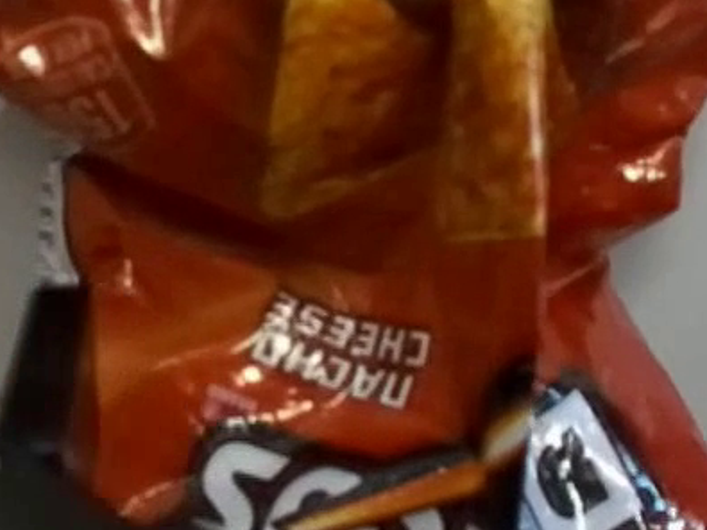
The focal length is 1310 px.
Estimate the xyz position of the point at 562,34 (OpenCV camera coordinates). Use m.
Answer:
(0.025, -0.029, 0.166)

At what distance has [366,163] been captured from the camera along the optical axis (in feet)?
0.556

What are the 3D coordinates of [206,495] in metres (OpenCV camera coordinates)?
(-0.020, 0.031, 0.177)

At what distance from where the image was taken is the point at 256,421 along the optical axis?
0.179m

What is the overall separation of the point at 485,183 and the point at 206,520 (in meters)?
0.058

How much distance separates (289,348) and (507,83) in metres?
0.050

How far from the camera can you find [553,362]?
0.195 metres

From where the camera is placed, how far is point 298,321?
182 mm

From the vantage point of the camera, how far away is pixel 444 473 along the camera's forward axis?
17.2 cm

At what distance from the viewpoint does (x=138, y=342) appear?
185 mm

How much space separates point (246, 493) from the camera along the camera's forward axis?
176 mm

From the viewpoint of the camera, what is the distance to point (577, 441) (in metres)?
0.191

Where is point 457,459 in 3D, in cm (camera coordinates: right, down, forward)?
(1.3, 2.5, 17.2)

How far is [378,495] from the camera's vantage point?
172 mm

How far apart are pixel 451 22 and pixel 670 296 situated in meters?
0.104
